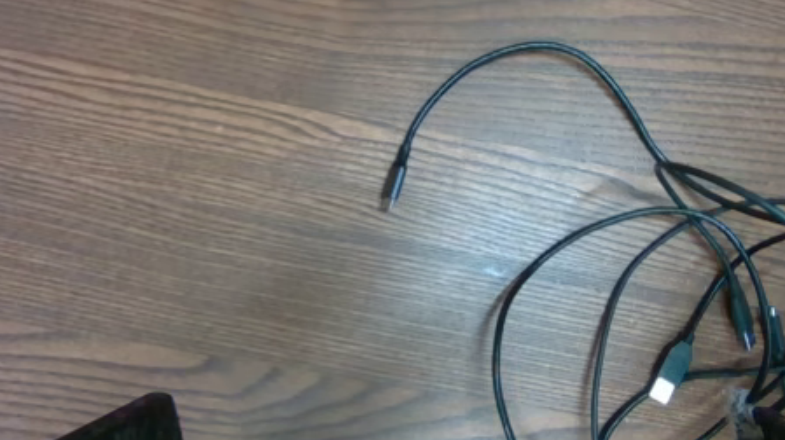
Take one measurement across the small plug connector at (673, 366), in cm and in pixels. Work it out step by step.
Physical size ~ 4.2 cm
Endpoints: (655, 398), (687, 342)
Apparent size = sqrt((687 - 655)**2 + (398 - 342)**2) = 64 px
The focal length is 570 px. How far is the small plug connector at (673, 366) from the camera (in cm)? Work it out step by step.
Depth = focal length * physical size / apparent size = 570 * 4.2 / 64 = 37.4 cm
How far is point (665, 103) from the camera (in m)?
0.387
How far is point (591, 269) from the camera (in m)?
0.373
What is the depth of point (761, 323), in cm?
38.4
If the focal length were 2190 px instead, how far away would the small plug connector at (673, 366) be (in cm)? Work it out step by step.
Depth = focal length * physical size / apparent size = 2190 * 4.2 / 64 = 143.7 cm
